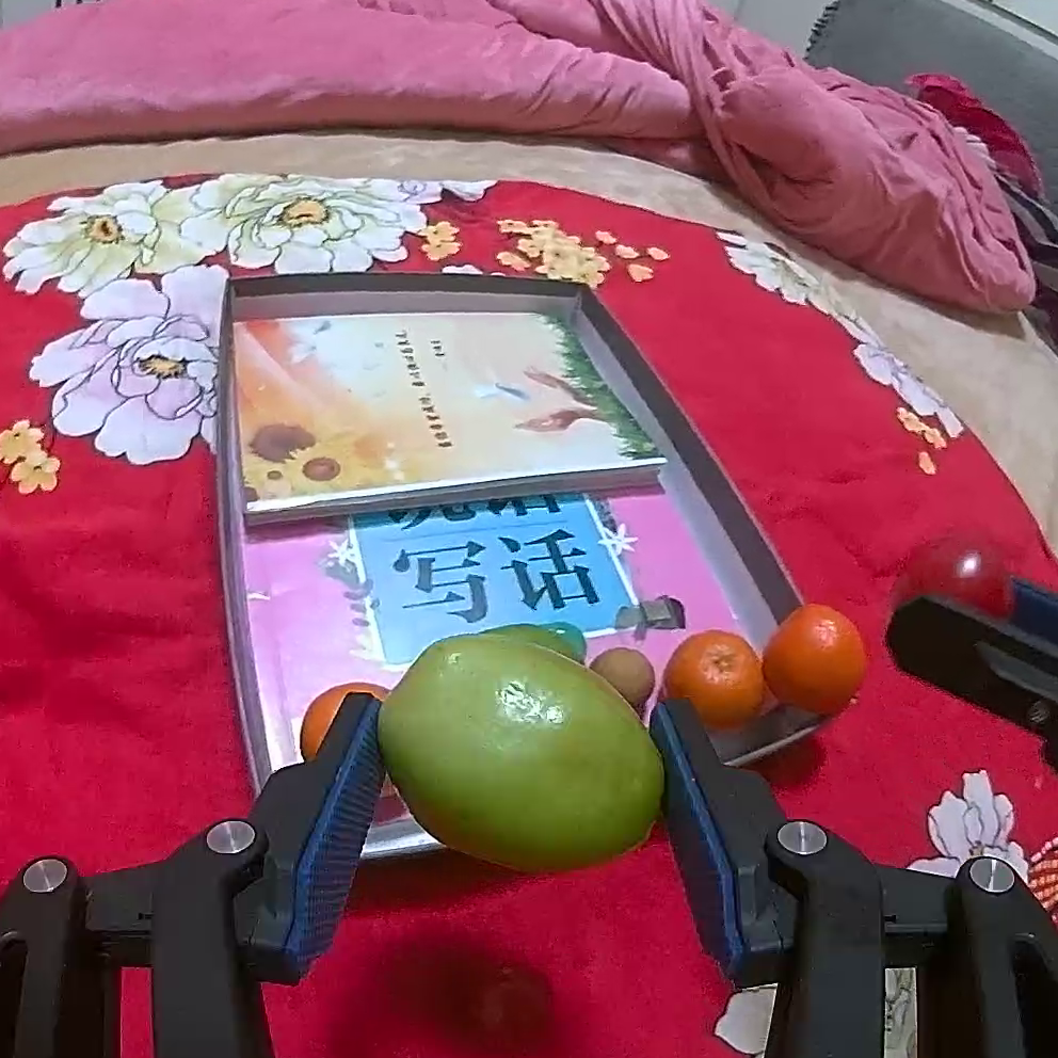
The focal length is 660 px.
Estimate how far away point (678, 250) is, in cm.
50.3
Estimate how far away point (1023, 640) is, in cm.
10.5
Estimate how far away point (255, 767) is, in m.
0.17
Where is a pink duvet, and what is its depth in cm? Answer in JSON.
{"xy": [618, 58], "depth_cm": 67.2}
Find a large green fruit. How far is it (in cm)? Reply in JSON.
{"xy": [516, 755], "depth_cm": 9.6}
